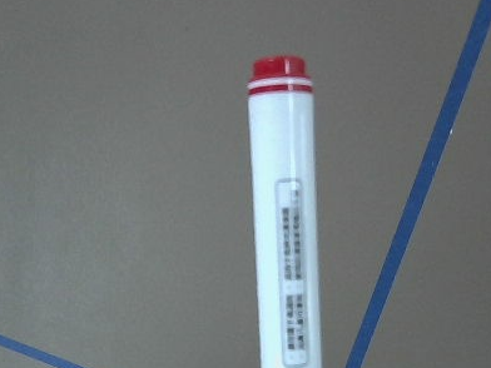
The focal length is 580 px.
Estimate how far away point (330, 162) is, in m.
0.376
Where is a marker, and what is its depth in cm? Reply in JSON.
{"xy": [282, 97], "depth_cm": 12.3}
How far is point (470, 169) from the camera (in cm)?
35.7
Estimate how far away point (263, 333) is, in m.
0.131
